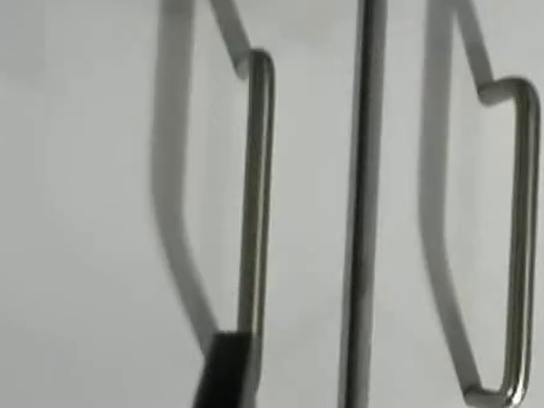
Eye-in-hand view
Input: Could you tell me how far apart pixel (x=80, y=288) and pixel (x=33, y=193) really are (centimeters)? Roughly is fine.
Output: Approximately 3 cm.
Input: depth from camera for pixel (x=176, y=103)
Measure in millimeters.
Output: Approximately 290 mm.
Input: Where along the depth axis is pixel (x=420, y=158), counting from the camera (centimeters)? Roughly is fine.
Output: Approximately 31 cm.
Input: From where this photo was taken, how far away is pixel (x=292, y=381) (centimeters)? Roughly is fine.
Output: Approximately 29 cm.
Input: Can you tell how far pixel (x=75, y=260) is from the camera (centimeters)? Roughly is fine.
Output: Approximately 28 cm.
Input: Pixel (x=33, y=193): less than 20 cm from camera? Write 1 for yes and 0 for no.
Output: 0
